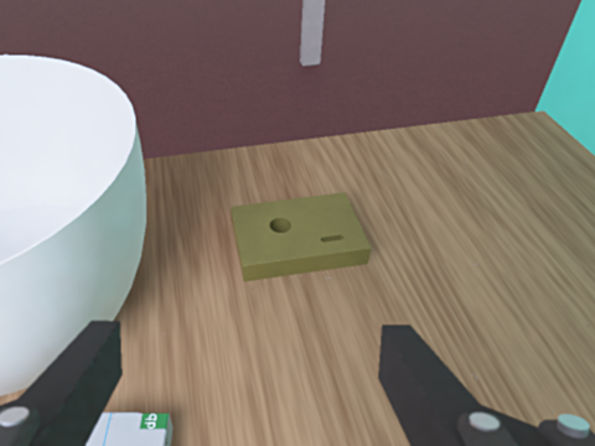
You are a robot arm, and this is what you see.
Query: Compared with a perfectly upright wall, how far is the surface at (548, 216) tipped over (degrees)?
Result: 90 degrees
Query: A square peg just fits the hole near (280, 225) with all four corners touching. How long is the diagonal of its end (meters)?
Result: 0.018 m
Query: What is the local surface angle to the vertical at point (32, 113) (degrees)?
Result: 5 degrees
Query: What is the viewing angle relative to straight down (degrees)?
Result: 46 degrees
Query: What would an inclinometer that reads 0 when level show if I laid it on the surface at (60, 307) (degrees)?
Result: 84 degrees
